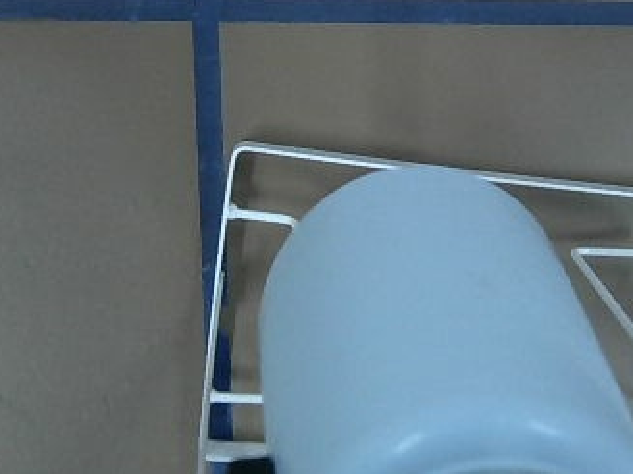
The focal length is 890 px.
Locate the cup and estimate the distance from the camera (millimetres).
column 445, row 388, 125 mm
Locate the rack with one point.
column 229, row 293
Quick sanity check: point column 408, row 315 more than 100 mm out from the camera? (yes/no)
Yes
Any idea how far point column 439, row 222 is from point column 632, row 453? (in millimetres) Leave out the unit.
56
